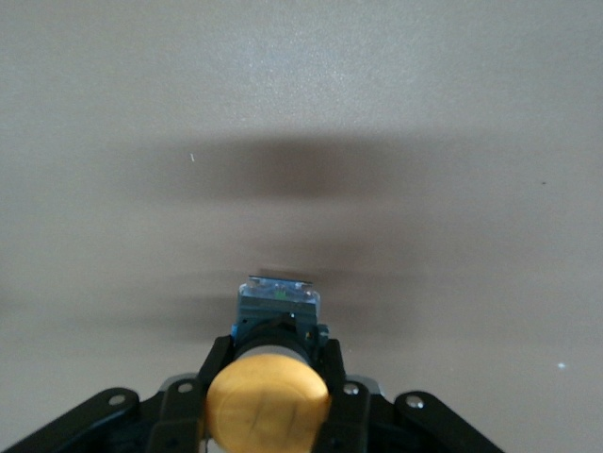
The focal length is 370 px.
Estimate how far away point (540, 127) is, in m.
0.17
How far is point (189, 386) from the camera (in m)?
0.12
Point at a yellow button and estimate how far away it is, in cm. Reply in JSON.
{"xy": [267, 403], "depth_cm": 11.1}
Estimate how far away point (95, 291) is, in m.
0.20
